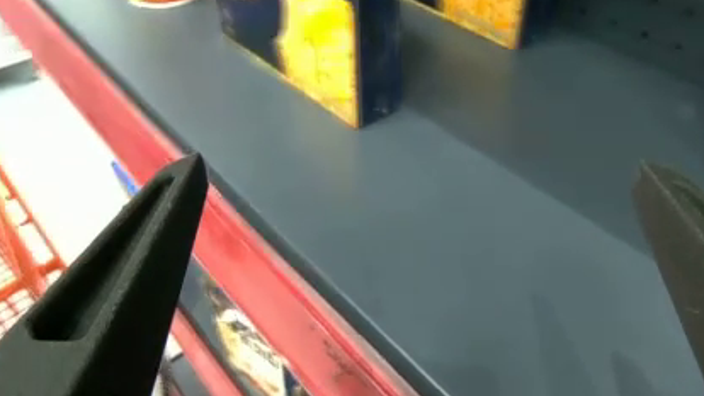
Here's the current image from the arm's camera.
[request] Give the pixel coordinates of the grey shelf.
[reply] column 524, row 226
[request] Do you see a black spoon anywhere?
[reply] no
